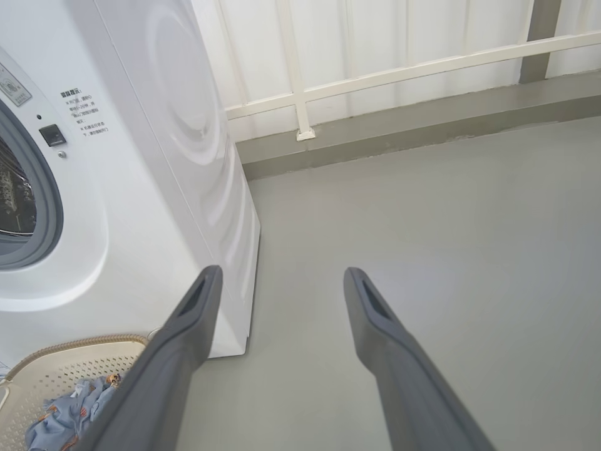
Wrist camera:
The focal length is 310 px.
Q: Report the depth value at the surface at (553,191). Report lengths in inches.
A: 31.3 inches
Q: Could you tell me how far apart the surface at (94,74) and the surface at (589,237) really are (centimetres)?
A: 88.3 centimetres
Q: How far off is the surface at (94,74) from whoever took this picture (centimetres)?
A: 27.6 centimetres
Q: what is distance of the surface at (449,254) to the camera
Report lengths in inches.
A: 27.6 inches
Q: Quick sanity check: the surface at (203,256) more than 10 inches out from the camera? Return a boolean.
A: true
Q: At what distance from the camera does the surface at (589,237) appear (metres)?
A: 0.661 metres
